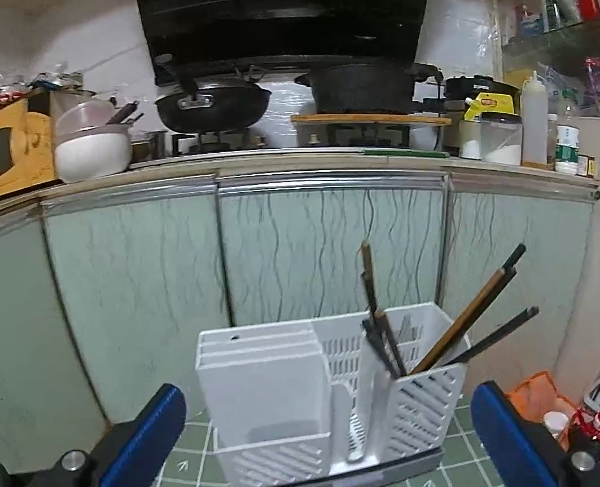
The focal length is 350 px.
(1) Next, the distance between pixel (x=574, y=55) and pixel (x=376, y=427). Answer in inches.
Solution: 43.8
(2) Which lies at the greater depth: pixel (x=131, y=185) or pixel (x=275, y=434)?
Solution: pixel (x=131, y=185)
(3) How far off is pixel (x=292, y=473) from whoever took this picture, in inches?
Solution: 11.0
(4) Pick the nearer of pixel (x=109, y=321) and pixel (x=197, y=463).
Solution: pixel (x=197, y=463)
(5) what is distance of pixel (x=574, y=55) to the camera
Answer in inches.
Solution: 26.3
(6) How far does pixel (x=376, y=427) lie from the point of view of this shot, in inches?
Solution: 11.2
(7) how far is pixel (x=275, y=434) from pixel (x=292, y=473) in real life
Answer in inches.
Solution: 1.8
(8) What is the true 3D distance from pixel (x=109, y=321) to pixel (x=131, y=185), in inches?
Solution: 12.9
